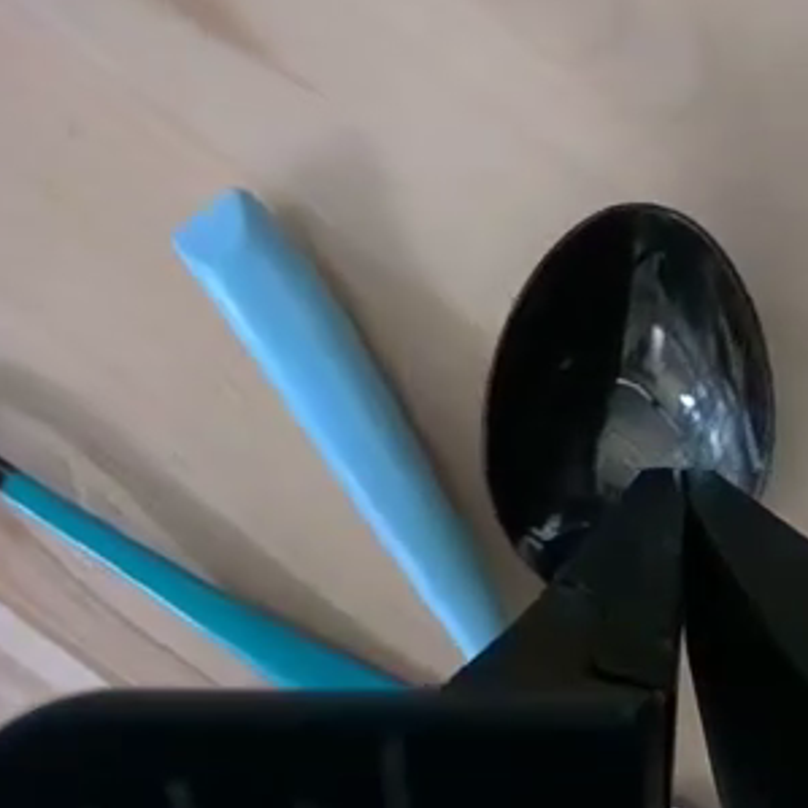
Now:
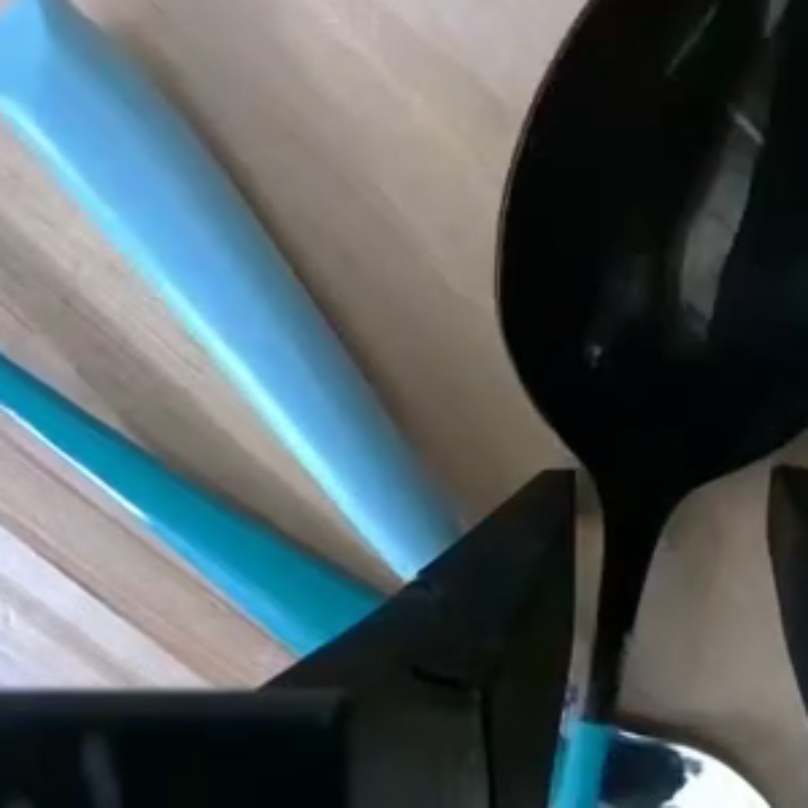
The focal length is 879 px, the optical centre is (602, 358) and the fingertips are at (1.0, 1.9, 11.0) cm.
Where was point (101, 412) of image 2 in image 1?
[182, 563]
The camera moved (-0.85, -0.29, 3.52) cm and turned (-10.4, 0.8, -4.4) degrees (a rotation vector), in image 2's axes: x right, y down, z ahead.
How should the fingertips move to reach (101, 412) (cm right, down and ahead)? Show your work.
Match in image 1: (182, 563)
Lens distortion: small
Corrected for the turn = (182, 563) rotated by (10.4, -0.8, 4.4) degrees = (168, 368)
Shift in x = 168 − 101 = 67 px
Pixels from centre = 168 − 602 = -434 px
Depth = (focal length × move right − pixels from centre × move ahead) ÷ shift = (879 × (-0.85) − (-434) × 3.52) ÷ 67 = (-747.15 − (-1527.68)) ÷ 67 = 780.53 ÷ 67 = 11.6 cm
Right of the camera = (x − centre x) × depth ÷ focal length = (101 − 602) × 11.6 ÷ 879 = -6.6 cm
Down from the camera = (y − centre y) × depth ÷ focal length = (412 − 358) × 11.6 ÷ 879 = 0.7 cm
Offset = (right, down, depth) − fingertips = (-6.6, 0.7, 11.6) − (1.0, 1.9, 11.0) = (-7.6, -1.2, 0.6) cm
Between the fingers? no
